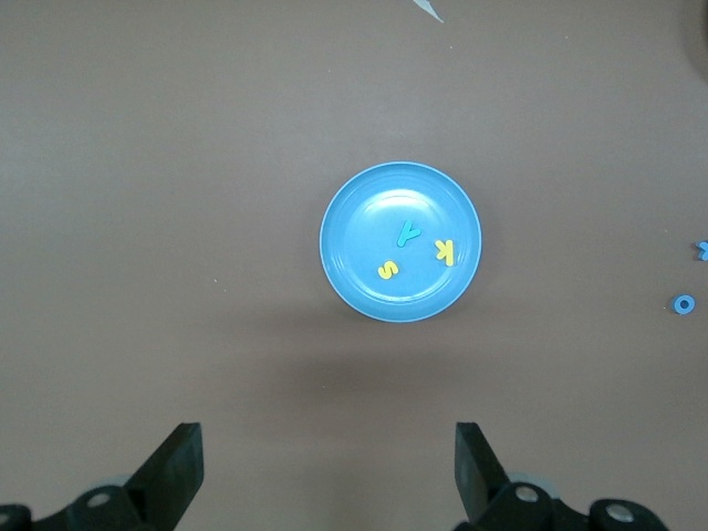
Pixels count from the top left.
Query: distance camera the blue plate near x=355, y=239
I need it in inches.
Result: 21.3 in.
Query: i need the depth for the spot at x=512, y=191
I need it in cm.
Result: 53.7 cm or so.
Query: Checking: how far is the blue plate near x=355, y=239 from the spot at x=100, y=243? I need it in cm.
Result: About 33.9 cm, straight-line.
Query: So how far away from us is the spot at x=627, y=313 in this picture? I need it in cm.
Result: I'd estimate 55.2 cm.
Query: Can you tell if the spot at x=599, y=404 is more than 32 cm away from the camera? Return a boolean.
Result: True
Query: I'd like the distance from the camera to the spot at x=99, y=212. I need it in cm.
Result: About 55.7 cm.
